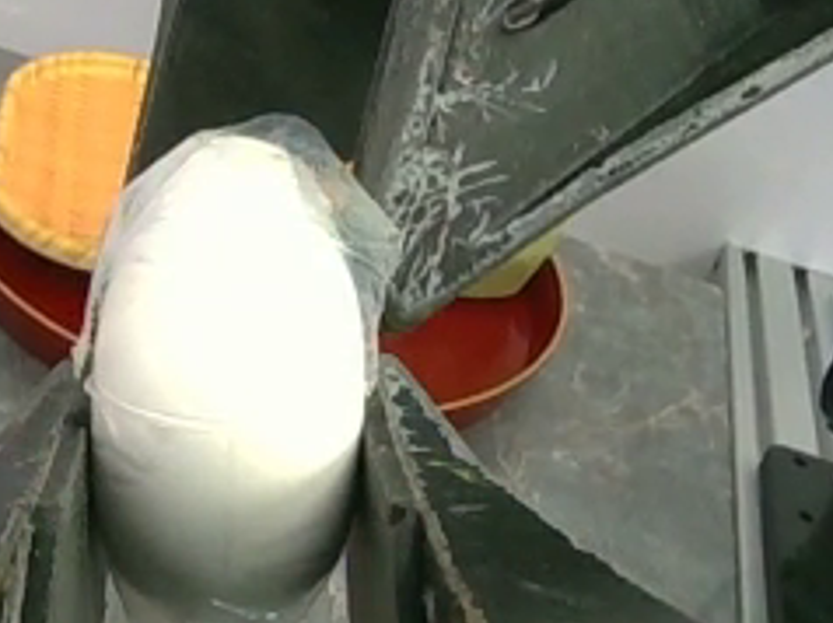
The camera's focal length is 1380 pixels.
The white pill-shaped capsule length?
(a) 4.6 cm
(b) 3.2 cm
(a)
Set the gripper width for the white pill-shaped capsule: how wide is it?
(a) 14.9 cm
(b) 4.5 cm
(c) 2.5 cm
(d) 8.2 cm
(c)
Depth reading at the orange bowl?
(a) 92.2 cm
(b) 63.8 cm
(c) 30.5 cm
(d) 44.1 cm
(b)
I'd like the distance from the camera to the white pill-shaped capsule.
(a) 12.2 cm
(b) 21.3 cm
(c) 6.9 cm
(a)
